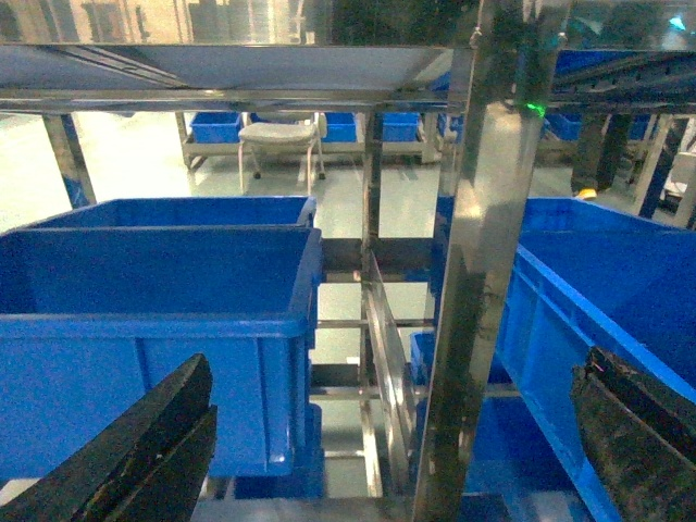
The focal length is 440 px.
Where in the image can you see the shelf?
(219,91)

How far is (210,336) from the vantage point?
1.137 feet

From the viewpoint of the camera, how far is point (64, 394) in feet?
1.26

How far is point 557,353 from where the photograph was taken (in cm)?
44.2

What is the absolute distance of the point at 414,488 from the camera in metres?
0.34

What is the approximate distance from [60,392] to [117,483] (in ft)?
1.29

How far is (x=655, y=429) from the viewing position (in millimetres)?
80

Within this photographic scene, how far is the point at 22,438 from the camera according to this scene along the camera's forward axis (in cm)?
40.3

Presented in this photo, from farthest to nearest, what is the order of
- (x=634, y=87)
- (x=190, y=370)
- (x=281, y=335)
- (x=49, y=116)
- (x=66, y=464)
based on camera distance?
(x=49, y=116)
(x=634, y=87)
(x=281, y=335)
(x=190, y=370)
(x=66, y=464)

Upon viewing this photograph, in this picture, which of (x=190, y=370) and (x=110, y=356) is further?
(x=110, y=356)

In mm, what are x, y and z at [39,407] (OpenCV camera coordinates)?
(-279, 120, 389)

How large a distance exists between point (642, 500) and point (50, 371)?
429 millimetres

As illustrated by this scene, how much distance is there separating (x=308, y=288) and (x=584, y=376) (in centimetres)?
33.5

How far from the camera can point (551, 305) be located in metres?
0.45

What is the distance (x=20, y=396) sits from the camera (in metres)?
0.39

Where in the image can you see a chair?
(281, 135)

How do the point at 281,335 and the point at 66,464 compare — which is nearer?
the point at 66,464

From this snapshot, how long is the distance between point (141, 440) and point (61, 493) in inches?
0.48

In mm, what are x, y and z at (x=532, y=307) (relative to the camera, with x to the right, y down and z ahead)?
(202, 40, 497)
